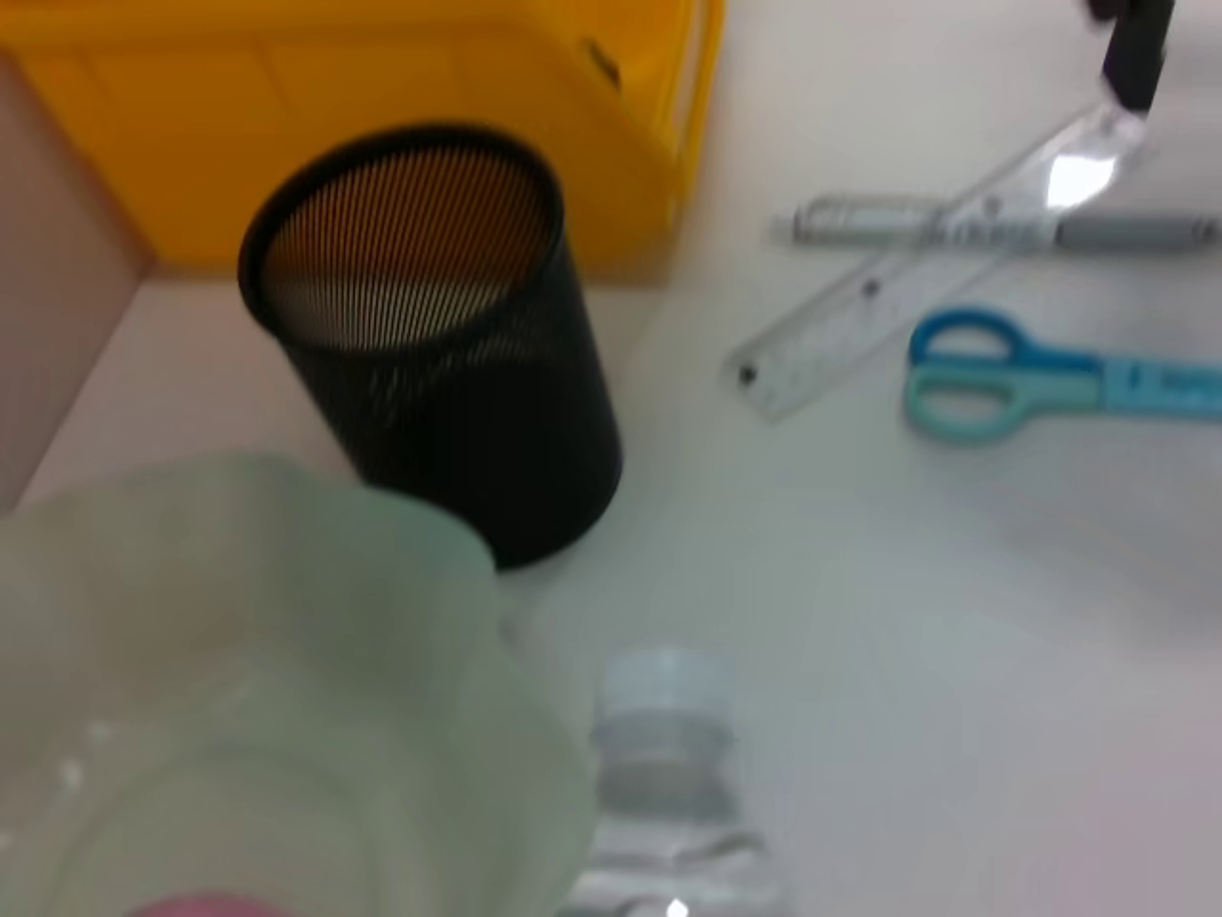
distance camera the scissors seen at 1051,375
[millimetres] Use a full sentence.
Measured from the camera, the scissors seen at 1051,375 is 345 mm away.
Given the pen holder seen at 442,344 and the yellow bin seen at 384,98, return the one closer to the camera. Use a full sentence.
Of the yellow bin seen at 384,98 and the pen holder seen at 442,344, the one nearer the lens is the pen holder.
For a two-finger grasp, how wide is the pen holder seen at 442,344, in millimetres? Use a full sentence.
To grasp the pen holder seen at 442,344, the gripper must open about 75 mm.
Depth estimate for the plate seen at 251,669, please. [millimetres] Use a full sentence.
From the viewpoint of this photo, the plate seen at 251,669 is 331 mm away.
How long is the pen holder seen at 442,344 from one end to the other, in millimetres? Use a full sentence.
Measured end to end, the pen holder seen at 442,344 is approximately 127 mm.
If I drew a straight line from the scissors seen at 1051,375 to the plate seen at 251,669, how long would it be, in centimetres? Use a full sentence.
The straight-line distance between the scissors seen at 1051,375 and the plate seen at 251,669 is 24.7 cm.
